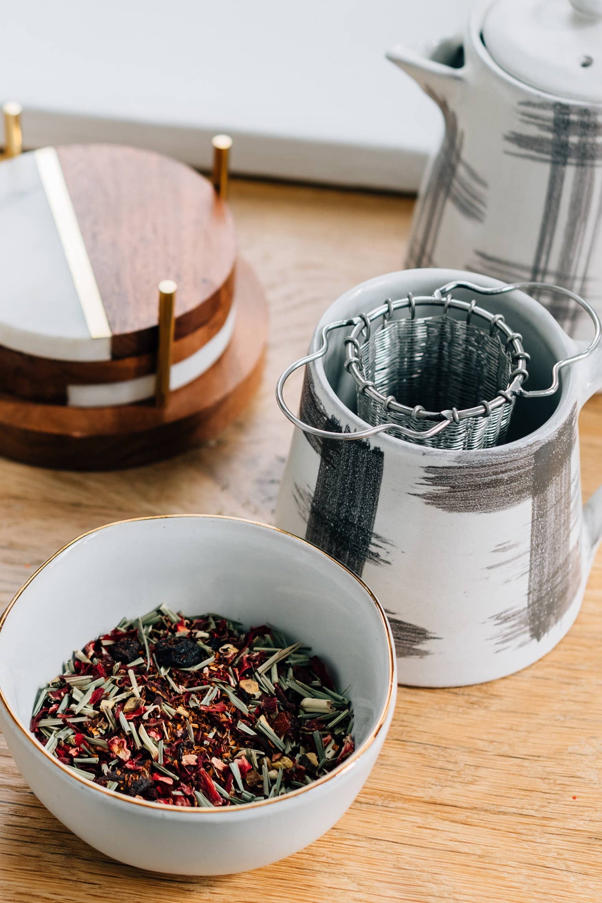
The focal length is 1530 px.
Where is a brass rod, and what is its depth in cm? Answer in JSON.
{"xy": [165, 340], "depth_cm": 51.6}
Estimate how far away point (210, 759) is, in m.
0.429
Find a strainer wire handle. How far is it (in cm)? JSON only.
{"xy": [341, 434], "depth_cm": 42.7}
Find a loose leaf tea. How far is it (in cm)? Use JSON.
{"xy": [196, 711], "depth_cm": 44.1}
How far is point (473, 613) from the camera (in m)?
0.453
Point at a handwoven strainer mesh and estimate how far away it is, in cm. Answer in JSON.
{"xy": [437, 379], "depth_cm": 49.3}
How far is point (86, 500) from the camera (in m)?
0.533
